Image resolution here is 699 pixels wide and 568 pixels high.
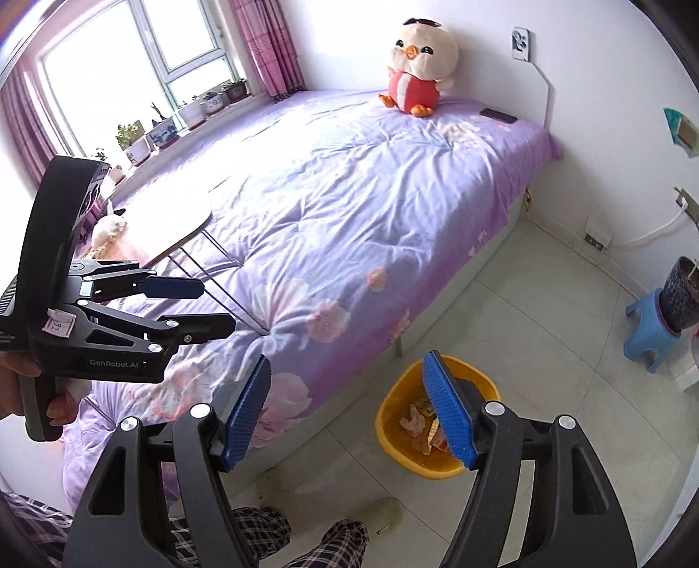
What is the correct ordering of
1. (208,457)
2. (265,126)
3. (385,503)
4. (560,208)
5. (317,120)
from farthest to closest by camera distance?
(265,126) → (317,120) → (560,208) → (385,503) → (208,457)

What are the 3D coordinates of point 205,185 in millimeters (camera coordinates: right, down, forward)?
(-647, -459, 1028)

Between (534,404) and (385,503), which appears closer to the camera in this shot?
(385,503)

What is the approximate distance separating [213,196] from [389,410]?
947 mm

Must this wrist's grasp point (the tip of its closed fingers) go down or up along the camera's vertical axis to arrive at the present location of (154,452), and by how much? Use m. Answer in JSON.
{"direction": "down", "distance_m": 0.019}

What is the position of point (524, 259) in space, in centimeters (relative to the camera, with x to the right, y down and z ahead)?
(77.1, -12.5, 99.6)

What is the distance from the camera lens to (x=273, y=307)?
511 mm

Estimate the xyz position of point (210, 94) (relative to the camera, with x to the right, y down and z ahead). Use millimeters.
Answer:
(-1031, -1440, 1412)

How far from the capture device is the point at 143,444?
2.25 inches

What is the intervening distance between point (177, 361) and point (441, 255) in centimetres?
59.1

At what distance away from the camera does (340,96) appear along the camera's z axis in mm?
1393

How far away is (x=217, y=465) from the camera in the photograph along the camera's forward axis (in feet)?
0.203

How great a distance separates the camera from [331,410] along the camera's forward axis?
2.452 ft

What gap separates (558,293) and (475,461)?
115.6 centimetres

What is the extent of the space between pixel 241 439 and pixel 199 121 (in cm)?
217.3

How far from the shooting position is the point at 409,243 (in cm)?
53.5

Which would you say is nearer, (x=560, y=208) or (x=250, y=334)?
(x=250, y=334)

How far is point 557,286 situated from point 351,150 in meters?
0.996

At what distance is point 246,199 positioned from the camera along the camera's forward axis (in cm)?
84.1

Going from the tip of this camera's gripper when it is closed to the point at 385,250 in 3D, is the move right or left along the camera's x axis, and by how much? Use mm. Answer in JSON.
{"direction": "right", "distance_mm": 71}

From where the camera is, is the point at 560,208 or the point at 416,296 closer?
the point at 416,296

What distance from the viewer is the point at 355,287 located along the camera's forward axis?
47.9 cm

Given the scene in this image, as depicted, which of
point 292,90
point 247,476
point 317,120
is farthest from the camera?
point 292,90

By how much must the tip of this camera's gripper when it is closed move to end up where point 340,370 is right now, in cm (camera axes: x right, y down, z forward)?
(-1.6, 11.3, 33.8)

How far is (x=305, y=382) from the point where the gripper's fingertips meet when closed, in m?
0.343

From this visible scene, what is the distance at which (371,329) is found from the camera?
480 mm

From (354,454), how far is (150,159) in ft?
6.948
